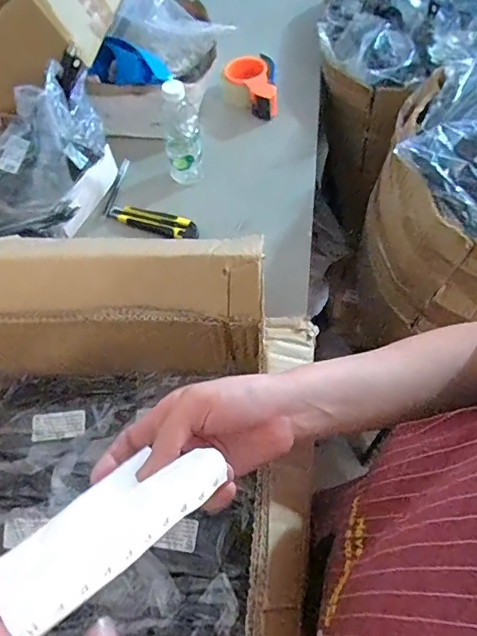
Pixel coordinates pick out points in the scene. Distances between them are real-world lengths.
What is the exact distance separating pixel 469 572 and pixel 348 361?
18.4 cm

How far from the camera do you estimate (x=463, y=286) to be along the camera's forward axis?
23.62 inches

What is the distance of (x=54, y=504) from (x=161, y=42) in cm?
78.2

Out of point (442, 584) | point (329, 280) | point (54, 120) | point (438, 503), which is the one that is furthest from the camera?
point (329, 280)

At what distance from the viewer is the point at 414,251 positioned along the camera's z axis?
25.29 inches

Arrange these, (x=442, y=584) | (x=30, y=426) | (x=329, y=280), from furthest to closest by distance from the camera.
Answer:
(x=329, y=280)
(x=30, y=426)
(x=442, y=584)

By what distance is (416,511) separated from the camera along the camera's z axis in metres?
0.266

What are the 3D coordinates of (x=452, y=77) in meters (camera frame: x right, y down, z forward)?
(0.327, -0.366, 0.710)

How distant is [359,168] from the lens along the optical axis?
39.23 inches

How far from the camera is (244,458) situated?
0.344 m

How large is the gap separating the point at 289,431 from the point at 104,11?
2.644 feet

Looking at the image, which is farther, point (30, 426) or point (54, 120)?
point (54, 120)

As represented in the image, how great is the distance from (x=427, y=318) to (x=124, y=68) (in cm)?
64.9

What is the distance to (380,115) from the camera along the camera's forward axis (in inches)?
34.19

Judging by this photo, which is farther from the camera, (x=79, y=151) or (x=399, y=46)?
(x=399, y=46)

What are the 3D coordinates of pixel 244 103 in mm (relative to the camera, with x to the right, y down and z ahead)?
(11, -396, 860)

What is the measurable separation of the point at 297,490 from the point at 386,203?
474 millimetres

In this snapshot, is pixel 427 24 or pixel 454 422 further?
pixel 427 24

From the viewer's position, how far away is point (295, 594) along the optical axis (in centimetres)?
35.4

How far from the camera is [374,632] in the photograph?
251mm

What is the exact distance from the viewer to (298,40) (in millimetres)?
1109

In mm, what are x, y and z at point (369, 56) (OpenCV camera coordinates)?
(236, -472, 842)

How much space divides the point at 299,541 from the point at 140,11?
87.8cm
